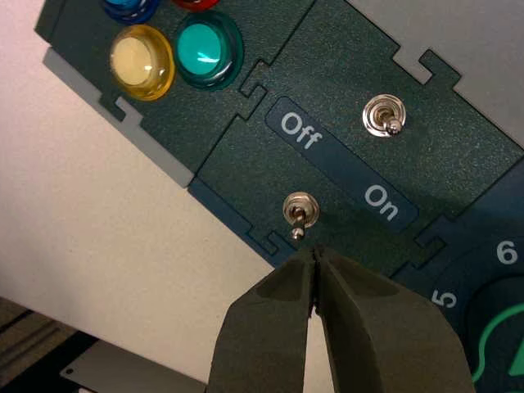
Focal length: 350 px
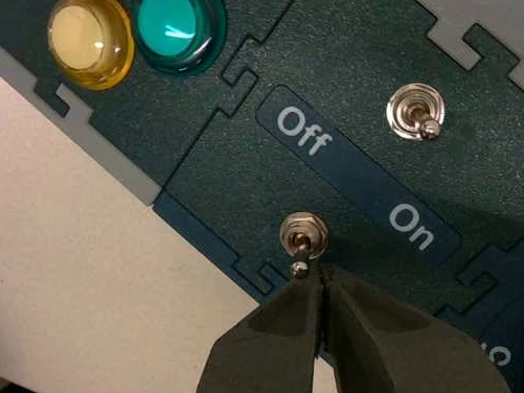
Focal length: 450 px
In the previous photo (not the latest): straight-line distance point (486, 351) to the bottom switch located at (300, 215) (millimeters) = 91
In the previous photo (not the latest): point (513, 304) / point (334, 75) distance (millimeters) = 111
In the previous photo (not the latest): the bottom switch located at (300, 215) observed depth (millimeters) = 157
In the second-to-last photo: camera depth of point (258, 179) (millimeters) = 162
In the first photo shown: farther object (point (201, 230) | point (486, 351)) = point (201, 230)
